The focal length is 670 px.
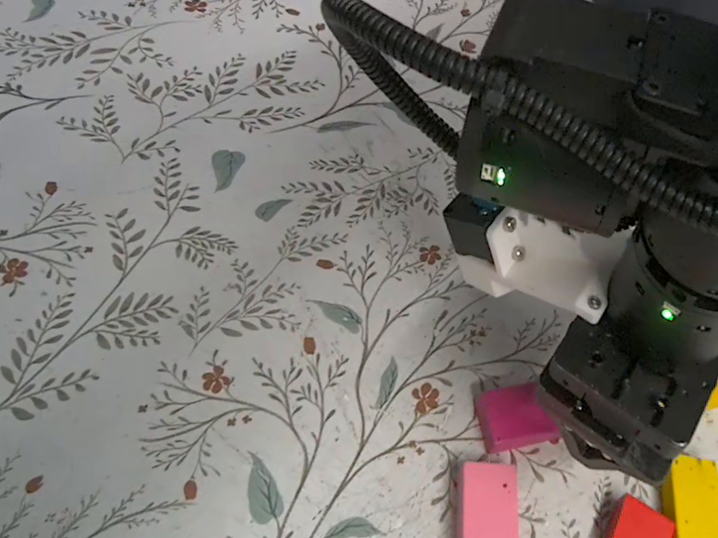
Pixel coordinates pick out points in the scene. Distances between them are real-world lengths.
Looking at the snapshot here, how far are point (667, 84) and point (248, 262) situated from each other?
27.8 centimetres

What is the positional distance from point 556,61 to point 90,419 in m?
0.27

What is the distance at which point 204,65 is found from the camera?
1.585 feet

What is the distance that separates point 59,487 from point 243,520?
0.08 m

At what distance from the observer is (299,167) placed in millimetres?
447

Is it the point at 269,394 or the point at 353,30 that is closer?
the point at 353,30

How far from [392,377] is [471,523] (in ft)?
0.28

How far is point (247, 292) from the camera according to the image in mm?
396

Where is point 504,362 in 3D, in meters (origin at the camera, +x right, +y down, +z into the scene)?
(0.087, 0.051, 0.388)

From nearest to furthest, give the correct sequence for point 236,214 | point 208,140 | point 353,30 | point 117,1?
point 353,30 < point 236,214 < point 208,140 < point 117,1

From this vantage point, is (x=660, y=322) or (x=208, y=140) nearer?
(x=660, y=322)

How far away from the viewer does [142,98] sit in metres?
0.46

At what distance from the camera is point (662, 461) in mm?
266

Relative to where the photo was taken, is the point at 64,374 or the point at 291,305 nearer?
the point at 64,374

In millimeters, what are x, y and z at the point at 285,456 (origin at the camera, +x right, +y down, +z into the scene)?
(-30, 84, 351)

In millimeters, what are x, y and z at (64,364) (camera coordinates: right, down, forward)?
(-131, 40, 368)

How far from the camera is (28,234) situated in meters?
0.40

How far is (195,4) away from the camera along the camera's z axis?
515 mm

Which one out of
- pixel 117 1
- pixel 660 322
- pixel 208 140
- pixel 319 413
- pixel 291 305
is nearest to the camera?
pixel 660 322

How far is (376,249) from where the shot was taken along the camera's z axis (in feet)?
1.38

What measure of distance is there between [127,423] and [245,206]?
0.428 ft

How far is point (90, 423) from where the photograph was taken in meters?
0.35

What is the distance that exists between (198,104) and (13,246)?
13.1cm
